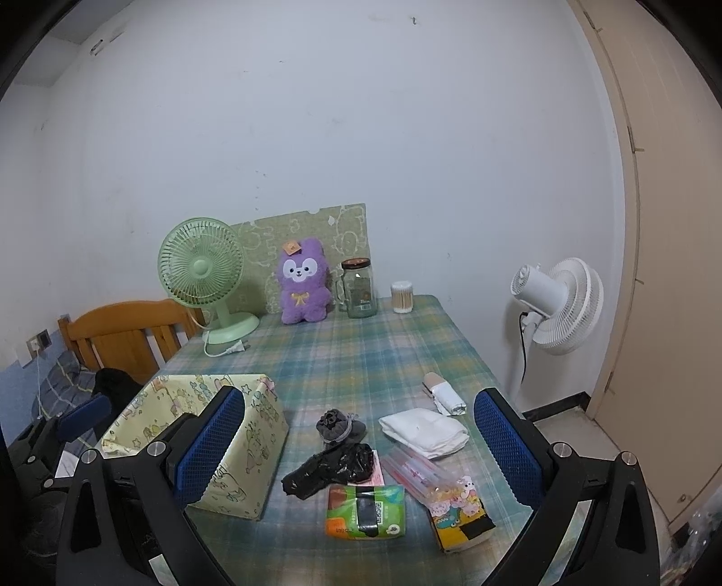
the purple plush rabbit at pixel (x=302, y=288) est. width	12.7cm
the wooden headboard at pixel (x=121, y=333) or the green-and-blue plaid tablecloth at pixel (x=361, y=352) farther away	the wooden headboard
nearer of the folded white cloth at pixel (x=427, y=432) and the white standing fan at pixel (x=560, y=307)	the folded white cloth
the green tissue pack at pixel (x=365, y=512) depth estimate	20.1cm
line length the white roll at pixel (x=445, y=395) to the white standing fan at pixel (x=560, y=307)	50.3cm
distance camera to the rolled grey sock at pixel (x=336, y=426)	29.3cm
